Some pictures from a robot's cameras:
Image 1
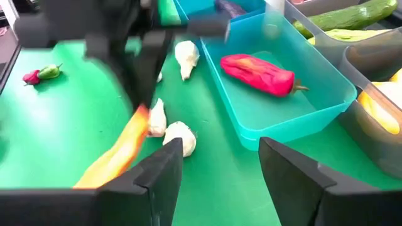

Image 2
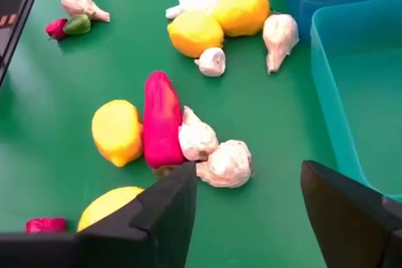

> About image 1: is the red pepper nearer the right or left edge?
right
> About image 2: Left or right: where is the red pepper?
left
